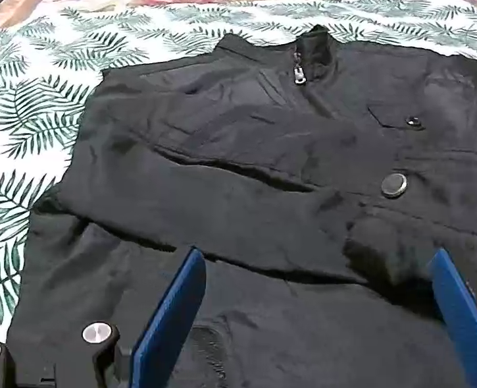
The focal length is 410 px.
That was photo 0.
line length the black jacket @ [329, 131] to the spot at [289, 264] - 15 cm
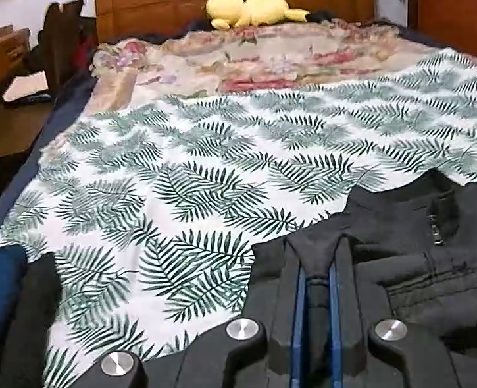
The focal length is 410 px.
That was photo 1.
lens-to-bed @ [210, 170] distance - 73 cm
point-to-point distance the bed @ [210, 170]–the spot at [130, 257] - 25 cm
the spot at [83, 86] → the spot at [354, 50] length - 101 cm
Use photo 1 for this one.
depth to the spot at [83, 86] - 133 cm
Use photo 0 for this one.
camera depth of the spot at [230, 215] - 27 cm
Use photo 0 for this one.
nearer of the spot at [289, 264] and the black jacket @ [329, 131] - The spot at [289, 264]
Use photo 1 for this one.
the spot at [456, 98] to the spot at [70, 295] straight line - 93 cm
